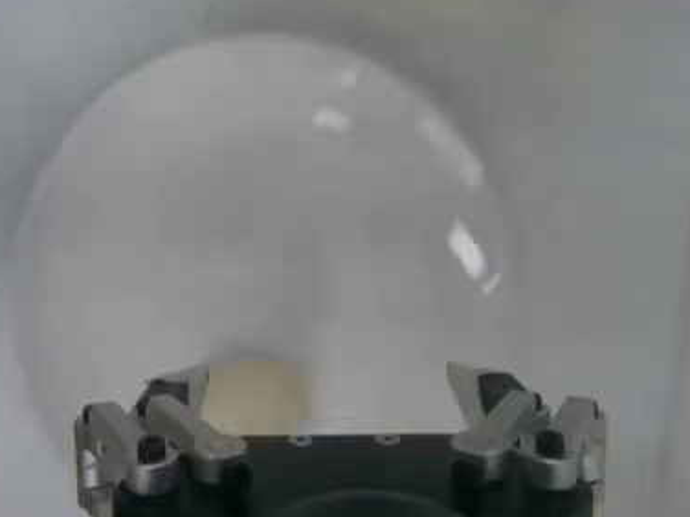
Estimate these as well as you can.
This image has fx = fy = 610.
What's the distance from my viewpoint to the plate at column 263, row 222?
~14.9 in
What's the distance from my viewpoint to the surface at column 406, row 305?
~16.2 in
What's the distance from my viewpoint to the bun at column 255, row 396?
~15.1 in
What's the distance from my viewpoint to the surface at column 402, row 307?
~16.2 in
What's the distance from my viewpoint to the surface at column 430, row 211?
~15.9 in
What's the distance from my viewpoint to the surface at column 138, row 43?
~13.8 in
